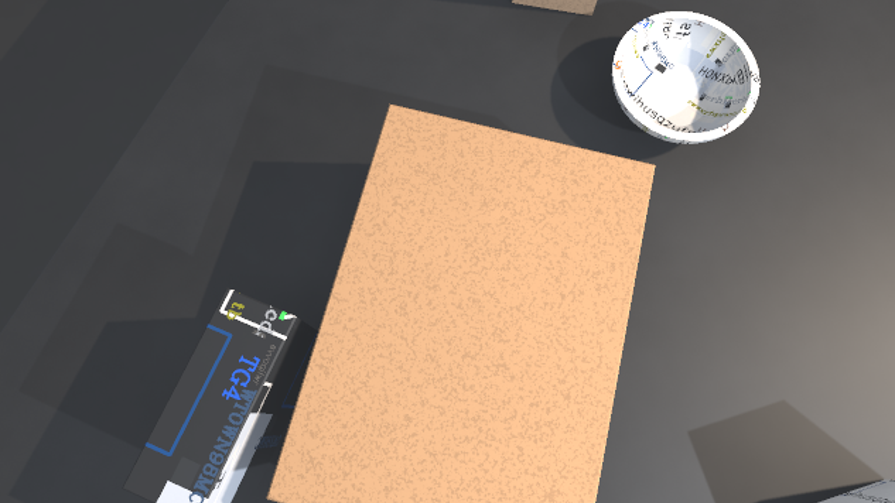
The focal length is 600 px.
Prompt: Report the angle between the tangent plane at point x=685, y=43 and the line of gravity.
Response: ~42°

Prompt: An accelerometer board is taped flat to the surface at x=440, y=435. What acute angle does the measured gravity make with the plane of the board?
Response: ~90°

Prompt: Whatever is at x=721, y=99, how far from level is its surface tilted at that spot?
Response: ~43°

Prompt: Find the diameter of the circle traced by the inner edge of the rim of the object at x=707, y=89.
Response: ~3 inches

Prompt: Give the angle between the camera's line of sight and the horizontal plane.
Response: ~74°

